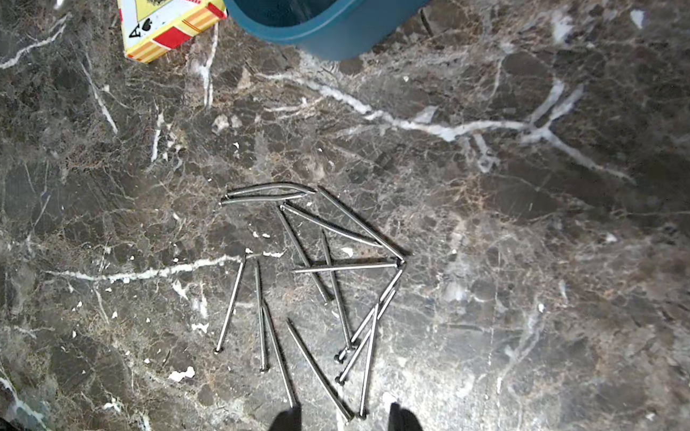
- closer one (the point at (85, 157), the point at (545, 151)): point at (545, 151)
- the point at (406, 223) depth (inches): 8.5
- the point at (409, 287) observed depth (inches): 8.5
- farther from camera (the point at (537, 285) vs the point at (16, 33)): point at (16, 33)
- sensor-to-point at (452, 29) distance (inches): 8.0
